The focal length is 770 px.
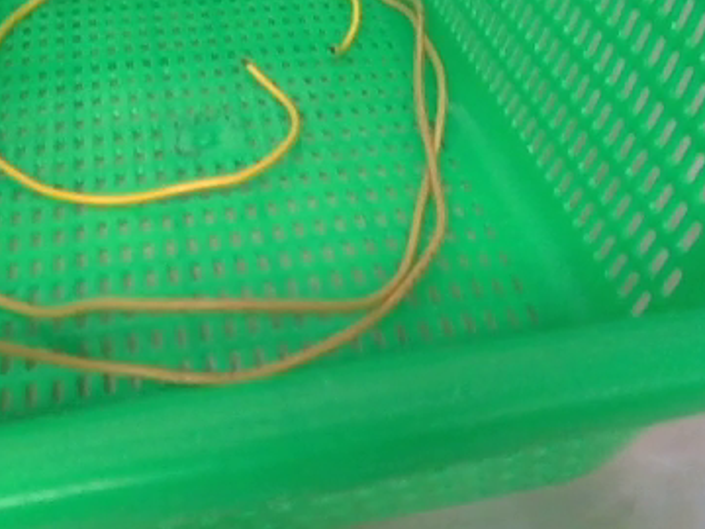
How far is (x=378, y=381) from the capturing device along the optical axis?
0.089m

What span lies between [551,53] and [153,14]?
17.6cm

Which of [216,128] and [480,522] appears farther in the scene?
[216,128]

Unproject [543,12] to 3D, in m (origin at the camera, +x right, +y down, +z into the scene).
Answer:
(0.061, -0.080, 0.251)

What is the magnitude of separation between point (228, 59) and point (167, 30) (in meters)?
0.036

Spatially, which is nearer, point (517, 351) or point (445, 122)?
point (517, 351)

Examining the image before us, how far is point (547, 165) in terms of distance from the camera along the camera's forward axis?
24.6cm

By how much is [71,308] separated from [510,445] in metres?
0.158

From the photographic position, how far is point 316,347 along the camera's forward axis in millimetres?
209

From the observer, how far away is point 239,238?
0.241 metres

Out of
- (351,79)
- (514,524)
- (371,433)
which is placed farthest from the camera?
(351,79)

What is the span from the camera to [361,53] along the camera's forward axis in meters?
0.317

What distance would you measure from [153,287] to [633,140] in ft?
0.459

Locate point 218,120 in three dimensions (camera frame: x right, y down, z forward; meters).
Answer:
(-0.048, -0.051, 0.282)

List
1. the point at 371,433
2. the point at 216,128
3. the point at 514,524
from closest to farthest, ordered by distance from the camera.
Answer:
the point at 371,433, the point at 514,524, the point at 216,128

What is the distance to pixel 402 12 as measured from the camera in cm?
33.8

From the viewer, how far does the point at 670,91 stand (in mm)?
195

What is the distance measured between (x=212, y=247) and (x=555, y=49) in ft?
0.402

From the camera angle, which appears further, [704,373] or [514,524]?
[514,524]

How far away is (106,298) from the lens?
0.218 meters

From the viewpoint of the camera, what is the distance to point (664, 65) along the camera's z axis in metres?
0.198

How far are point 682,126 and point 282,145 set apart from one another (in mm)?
130

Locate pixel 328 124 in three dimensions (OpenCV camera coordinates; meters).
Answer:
(-0.009, -0.050, 0.282)
